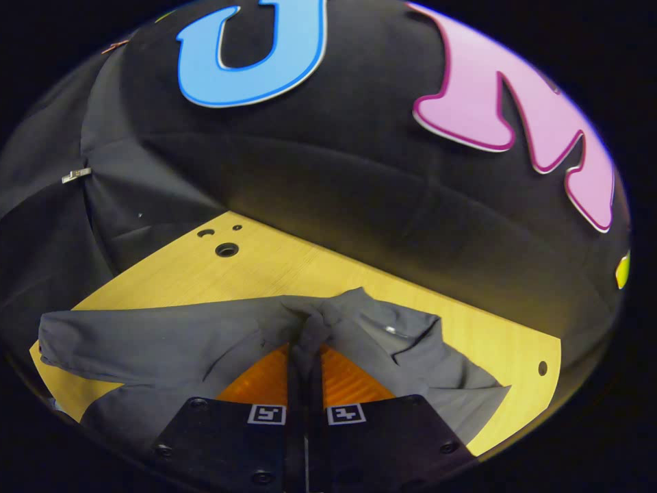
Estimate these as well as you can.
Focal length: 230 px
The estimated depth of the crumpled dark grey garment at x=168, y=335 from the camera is 24 cm.
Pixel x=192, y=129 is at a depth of 32 cm.
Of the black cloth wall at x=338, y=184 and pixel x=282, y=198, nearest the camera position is the black cloth wall at x=338, y=184.
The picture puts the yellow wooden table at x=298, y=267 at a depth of 43 cm.
